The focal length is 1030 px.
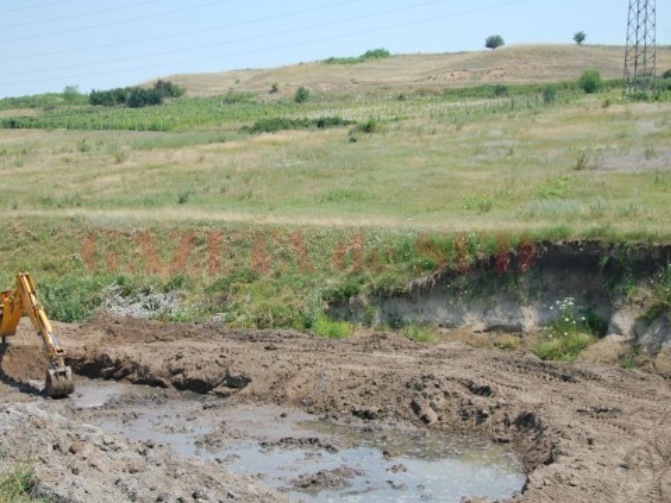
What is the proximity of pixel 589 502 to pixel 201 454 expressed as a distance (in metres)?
6.68

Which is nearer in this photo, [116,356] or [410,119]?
[116,356]

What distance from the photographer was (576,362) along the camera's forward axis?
22730 millimetres

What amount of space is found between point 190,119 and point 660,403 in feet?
198

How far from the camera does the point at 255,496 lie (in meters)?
13.8

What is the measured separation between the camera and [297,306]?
27264mm

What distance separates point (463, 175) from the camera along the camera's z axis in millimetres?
38895

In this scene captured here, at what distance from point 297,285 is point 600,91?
47792mm

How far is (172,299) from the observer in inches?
1147

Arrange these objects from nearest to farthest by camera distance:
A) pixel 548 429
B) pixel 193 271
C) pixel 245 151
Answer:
1. pixel 548 429
2. pixel 193 271
3. pixel 245 151

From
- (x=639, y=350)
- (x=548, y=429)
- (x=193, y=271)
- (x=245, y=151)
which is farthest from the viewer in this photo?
(x=245, y=151)

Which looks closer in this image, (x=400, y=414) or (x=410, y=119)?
(x=400, y=414)

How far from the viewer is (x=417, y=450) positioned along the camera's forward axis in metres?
18.1

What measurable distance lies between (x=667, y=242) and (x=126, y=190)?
26.0 meters

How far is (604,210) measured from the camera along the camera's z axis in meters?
28.7

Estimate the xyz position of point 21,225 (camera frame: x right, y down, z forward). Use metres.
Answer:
(-11.05, -0.91, 36.03)

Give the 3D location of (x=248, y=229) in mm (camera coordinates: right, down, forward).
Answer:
(-2668, -662, 31424)

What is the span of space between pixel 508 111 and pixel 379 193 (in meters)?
24.1

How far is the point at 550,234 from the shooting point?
2590 centimetres

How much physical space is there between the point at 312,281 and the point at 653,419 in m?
11.5

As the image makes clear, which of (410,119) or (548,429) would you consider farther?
(410,119)

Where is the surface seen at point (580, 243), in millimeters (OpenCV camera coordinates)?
(5958, -187, 25218)

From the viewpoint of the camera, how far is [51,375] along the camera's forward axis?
21176mm
